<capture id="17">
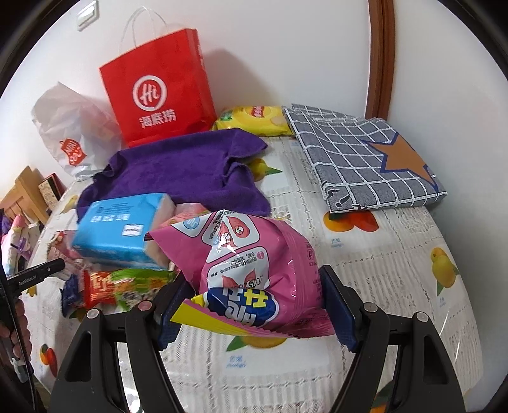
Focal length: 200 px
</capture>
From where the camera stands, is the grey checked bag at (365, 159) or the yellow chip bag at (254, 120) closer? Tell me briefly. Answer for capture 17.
The grey checked bag.
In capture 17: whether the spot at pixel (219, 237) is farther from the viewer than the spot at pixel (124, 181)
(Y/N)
N.
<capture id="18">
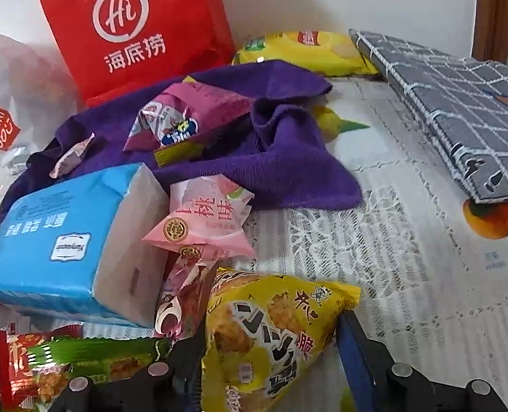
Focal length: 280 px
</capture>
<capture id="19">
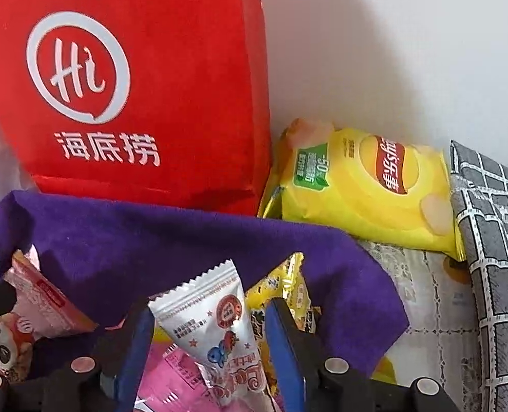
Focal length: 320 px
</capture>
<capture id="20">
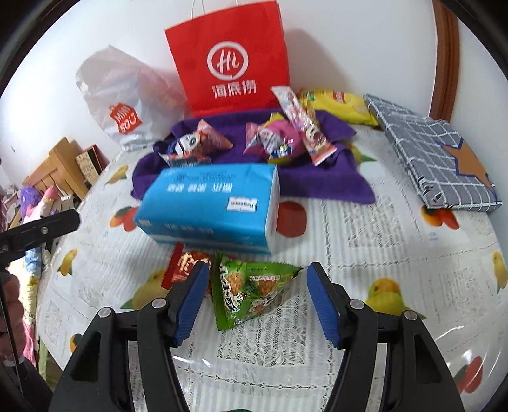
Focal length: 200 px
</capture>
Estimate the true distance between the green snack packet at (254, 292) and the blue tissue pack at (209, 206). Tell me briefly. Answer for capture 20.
Estimated: 8.7 centimeters.
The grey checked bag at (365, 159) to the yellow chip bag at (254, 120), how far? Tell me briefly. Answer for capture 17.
Best guess: 24.5 centimeters.
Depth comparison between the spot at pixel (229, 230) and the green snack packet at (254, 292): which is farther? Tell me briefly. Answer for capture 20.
The spot at pixel (229, 230).
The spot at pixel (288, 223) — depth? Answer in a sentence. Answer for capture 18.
The camera is 17.1 centimeters from the spot at pixel (288, 223).
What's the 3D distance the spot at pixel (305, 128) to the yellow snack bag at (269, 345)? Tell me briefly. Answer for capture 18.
~15.3 centimeters
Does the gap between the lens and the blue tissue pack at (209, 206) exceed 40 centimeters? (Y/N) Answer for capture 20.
N.
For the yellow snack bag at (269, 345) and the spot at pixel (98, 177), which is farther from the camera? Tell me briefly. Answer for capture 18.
The spot at pixel (98, 177), I'd say.
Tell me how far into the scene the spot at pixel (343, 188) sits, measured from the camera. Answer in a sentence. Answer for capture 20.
It's about 22.1 centimeters away.
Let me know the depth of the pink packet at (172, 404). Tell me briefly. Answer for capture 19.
Approximately 12.2 centimeters.
